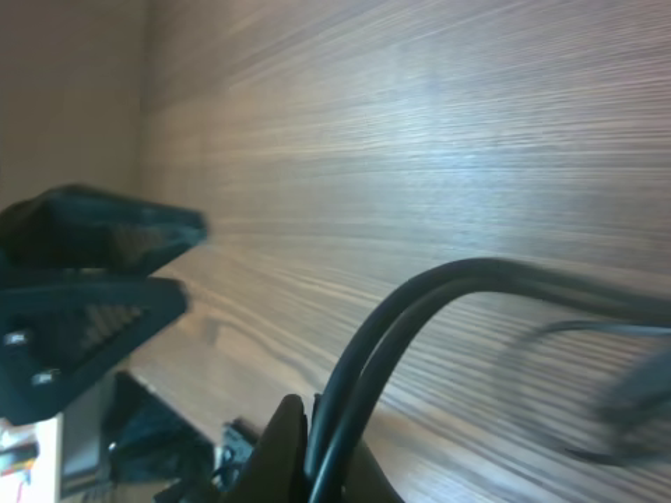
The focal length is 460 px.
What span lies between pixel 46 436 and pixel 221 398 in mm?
1580

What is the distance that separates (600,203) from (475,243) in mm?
92

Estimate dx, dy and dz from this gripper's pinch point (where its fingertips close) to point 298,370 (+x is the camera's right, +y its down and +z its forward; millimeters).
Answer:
(-38, 103, 426)

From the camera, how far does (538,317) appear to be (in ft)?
1.091

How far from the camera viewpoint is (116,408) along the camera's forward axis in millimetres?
2043

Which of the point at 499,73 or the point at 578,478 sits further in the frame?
the point at 499,73

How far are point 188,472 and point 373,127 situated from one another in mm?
2123

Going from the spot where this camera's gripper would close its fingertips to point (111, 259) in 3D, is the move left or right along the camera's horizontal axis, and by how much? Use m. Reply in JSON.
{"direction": "left", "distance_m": 0.115}

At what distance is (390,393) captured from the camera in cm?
42.7

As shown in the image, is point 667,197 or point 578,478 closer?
point 667,197

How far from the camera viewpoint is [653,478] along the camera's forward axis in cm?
28.4

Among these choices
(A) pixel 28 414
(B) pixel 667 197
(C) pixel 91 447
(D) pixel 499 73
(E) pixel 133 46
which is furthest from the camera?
(C) pixel 91 447

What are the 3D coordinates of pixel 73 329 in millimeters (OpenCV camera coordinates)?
(-99, 29, 166)

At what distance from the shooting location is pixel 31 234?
205mm

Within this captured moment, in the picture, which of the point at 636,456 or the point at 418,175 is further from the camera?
the point at 418,175

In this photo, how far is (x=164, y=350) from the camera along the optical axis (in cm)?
77.7

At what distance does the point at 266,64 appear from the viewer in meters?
0.572

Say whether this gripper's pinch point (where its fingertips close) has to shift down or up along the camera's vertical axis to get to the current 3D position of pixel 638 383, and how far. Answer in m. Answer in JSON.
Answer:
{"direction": "down", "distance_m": 0.048}

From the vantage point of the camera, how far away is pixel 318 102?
0.502 m

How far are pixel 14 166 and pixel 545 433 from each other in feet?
2.730

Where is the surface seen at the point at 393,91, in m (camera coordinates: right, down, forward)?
(0.054, -0.150, 0.427)

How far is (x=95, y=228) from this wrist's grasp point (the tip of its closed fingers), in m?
0.184

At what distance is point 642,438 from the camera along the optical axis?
0.945 ft

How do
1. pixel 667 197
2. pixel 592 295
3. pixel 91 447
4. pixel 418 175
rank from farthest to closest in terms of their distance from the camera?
pixel 91 447, pixel 418 175, pixel 592 295, pixel 667 197

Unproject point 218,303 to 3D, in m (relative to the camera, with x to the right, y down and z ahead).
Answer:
(-0.169, 0.076, 0.647)

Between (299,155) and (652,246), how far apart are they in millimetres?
351

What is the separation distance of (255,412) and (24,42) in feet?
2.305
